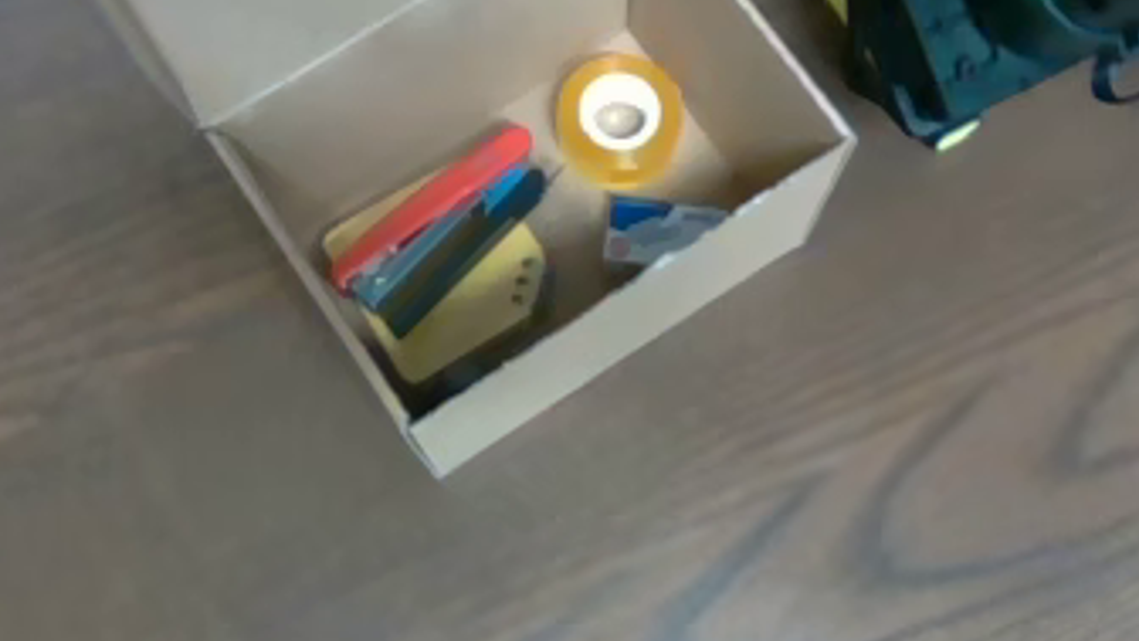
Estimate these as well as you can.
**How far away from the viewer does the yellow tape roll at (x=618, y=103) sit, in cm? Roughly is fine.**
Maybe 49 centimeters.

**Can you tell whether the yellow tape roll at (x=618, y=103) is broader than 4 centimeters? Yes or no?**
yes

